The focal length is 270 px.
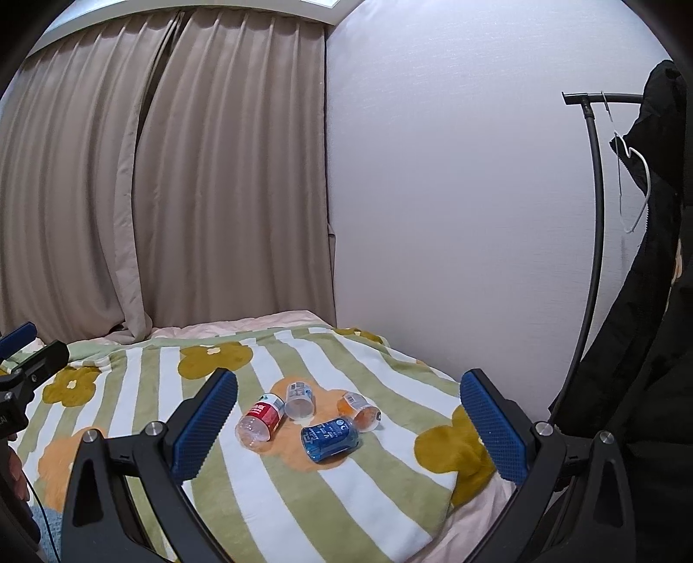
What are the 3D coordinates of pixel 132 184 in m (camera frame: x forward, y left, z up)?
(0.740, 0.872, 0.448)

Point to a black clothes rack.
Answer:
(599, 216)

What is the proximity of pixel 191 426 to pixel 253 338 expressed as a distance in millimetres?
822

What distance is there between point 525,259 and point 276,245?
104.6 cm

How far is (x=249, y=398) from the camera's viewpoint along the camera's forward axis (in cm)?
55.4

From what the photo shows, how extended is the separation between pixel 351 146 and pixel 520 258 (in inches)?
33.04

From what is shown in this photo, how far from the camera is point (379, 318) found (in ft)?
3.514

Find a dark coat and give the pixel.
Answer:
[650,303]

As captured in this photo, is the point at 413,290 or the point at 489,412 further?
the point at 413,290

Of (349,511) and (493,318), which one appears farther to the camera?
(493,318)

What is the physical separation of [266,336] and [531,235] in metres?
0.830

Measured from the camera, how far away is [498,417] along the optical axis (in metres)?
0.078

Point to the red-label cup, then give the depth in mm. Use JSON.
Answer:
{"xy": [262, 415], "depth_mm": 438}

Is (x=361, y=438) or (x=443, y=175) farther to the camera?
(x=443, y=175)

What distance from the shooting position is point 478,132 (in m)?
0.550

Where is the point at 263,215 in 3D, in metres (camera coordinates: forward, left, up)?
(1.146, 0.387, 0.370)

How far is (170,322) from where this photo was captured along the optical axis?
0.998 metres

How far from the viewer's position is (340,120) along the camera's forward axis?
1058 millimetres

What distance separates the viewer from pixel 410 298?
901 mm

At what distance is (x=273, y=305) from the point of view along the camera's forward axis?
1.279 metres
